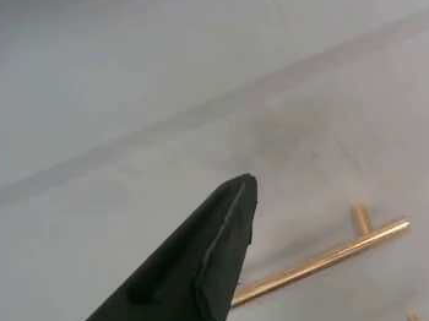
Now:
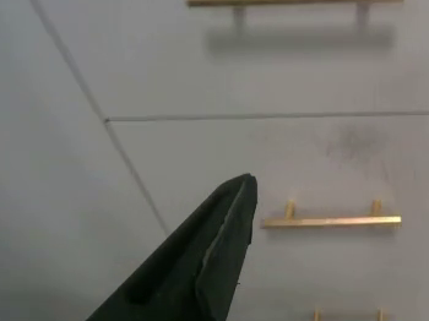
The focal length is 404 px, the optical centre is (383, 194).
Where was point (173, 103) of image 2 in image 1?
[39, 250]
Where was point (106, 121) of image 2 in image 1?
out of view
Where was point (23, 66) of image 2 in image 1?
out of view
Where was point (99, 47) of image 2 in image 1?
out of view
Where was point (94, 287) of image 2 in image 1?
out of view
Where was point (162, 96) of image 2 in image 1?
[14, 249]
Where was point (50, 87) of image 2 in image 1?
out of view
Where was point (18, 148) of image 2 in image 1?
out of view
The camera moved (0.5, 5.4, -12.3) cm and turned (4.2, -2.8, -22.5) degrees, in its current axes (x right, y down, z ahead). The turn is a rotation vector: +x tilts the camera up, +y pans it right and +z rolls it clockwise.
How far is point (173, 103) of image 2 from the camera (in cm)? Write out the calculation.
In image 1: (39, 250)
Lens distortion: too large to triangulate
Depth ~ 35.1 cm
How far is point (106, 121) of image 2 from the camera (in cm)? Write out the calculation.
In image 1: out of view, so can't triangulate
Depth ~ 36.1 cm
